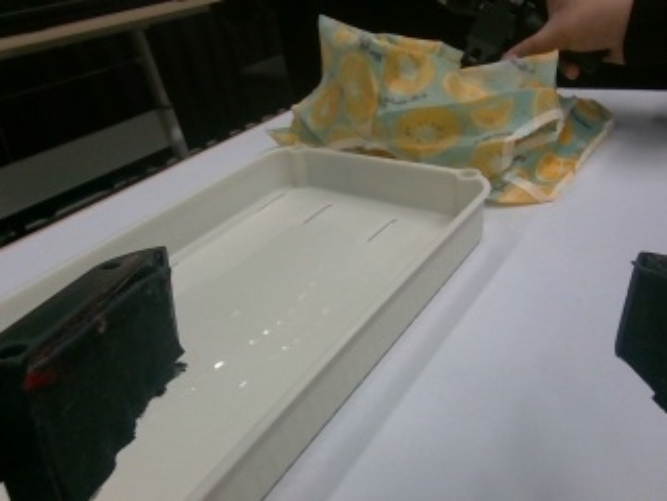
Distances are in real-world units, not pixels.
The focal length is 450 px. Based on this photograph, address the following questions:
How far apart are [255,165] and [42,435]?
347 mm

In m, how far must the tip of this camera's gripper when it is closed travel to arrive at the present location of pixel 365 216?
0.240

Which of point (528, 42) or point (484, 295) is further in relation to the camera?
point (528, 42)

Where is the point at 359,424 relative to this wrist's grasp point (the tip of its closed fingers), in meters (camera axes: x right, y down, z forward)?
(-0.003, 0.071, 0.090)

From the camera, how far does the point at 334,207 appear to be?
372mm

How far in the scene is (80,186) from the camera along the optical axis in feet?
5.653

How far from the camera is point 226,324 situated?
275 mm

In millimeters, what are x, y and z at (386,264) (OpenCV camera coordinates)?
(35, 9, 296)

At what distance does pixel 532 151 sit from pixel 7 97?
1720 millimetres

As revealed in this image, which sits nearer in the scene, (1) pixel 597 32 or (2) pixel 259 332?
(2) pixel 259 332

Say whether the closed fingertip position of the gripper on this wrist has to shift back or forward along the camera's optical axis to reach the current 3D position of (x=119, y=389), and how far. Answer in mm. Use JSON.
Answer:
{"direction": "back", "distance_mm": 39}

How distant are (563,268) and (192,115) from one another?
1.903 m

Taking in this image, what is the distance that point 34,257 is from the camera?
39.2 cm

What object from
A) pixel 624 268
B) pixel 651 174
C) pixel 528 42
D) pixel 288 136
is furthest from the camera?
pixel 288 136

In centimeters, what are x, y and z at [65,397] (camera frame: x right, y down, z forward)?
(-3.6, 2.0, 6.3)

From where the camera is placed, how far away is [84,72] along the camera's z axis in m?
1.612

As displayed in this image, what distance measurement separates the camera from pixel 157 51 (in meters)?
1.751

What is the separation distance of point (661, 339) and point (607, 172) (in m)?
0.328

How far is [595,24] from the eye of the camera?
350mm

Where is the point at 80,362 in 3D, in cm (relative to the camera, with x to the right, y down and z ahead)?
(-3.6, 1.6, 6.5)

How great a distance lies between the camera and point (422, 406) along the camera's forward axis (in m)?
0.205

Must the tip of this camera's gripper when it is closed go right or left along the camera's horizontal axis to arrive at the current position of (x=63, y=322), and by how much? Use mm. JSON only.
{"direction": "left", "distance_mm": 53}

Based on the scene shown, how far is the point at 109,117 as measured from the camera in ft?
5.616

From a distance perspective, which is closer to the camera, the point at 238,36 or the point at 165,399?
the point at 165,399

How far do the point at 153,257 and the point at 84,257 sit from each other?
252mm

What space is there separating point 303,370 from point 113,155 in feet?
5.869

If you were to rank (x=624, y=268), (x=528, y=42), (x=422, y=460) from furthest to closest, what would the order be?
(x=528, y=42), (x=624, y=268), (x=422, y=460)
